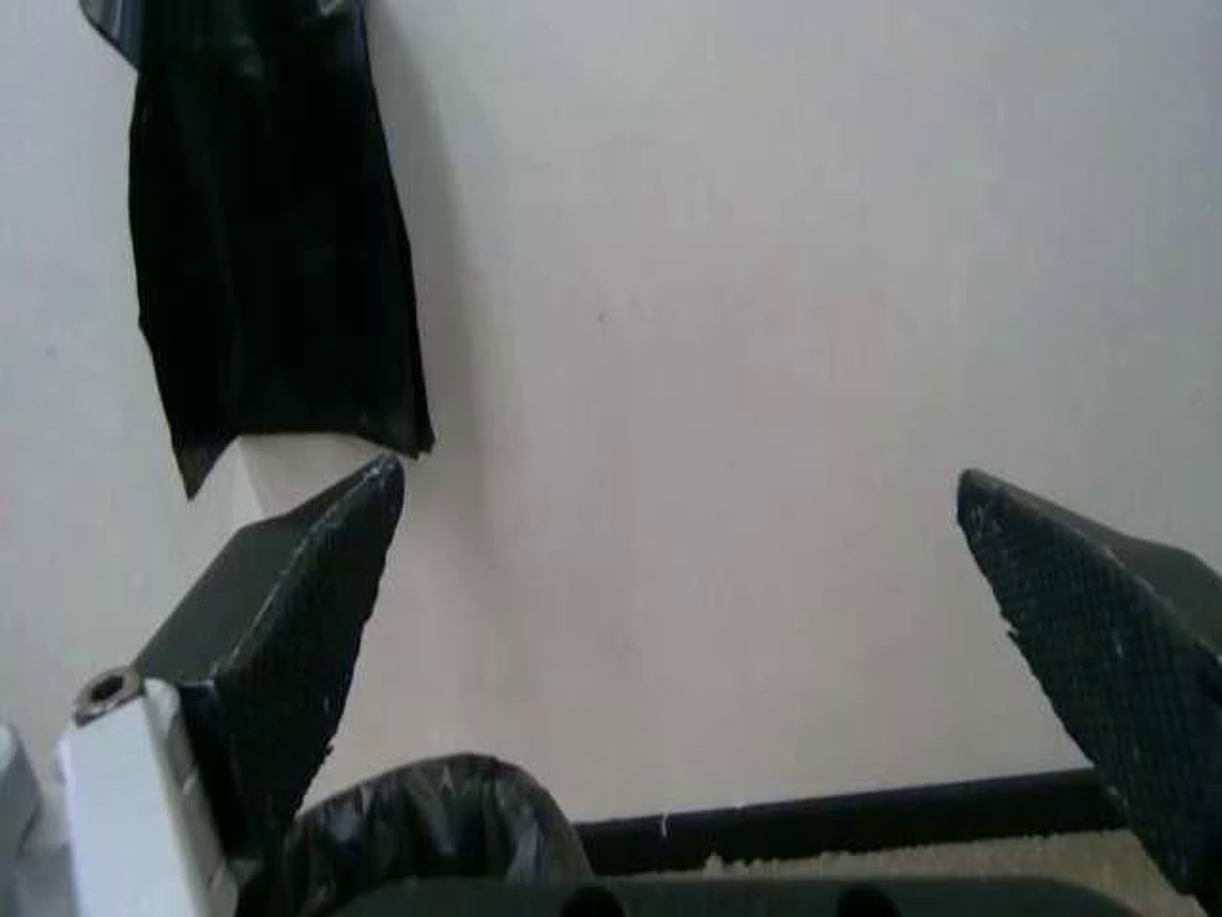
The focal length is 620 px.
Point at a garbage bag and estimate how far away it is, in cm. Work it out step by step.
Location: (270, 237)
Opposite edges: (134, 248), (398, 202)
Size in the image = √((398 - 134)² + (248 - 202)²) = 268 px
True size ≈ 18.0 cm
Distance = focal length · true size / size in the image = 620 · 18.0 / 268 = 41.6 cm
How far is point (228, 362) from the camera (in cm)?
48.0
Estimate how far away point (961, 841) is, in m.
0.587
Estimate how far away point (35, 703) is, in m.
0.653
